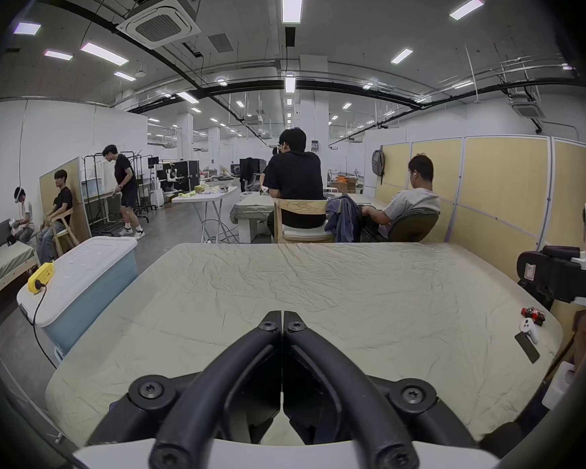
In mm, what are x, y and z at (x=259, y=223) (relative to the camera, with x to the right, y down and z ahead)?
(-445, -150, 2491)

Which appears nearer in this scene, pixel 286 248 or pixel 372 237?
pixel 286 248

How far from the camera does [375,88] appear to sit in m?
5.069

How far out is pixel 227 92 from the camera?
4.840m

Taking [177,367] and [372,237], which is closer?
[177,367]

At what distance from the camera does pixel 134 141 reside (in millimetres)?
3935

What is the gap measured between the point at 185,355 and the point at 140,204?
5.259 m

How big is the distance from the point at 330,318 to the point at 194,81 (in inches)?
249.43

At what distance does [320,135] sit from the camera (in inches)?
229.13

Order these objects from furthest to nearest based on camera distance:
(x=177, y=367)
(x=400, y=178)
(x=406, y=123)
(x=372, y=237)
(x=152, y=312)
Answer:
1. (x=406, y=123)
2. (x=400, y=178)
3. (x=372, y=237)
4. (x=152, y=312)
5. (x=177, y=367)

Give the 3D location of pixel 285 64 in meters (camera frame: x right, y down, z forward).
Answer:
(-0.175, -5.412, 4.474)

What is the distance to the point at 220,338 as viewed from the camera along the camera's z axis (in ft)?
1.529

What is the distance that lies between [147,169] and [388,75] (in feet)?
29.156

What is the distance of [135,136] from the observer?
3.928 meters

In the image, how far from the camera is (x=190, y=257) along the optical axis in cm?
89.6

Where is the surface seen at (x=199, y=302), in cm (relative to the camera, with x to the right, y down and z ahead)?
(-32.7, 24.5, 59.5)

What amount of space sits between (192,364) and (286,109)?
7.719 m

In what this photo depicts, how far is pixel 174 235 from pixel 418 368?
3051 mm

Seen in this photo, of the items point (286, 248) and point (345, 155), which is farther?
point (345, 155)

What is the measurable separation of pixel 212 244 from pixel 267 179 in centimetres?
68.1

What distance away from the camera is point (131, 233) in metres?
2.515

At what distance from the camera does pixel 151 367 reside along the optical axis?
32.2 centimetres

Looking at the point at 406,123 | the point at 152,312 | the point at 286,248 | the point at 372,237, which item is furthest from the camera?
the point at 406,123
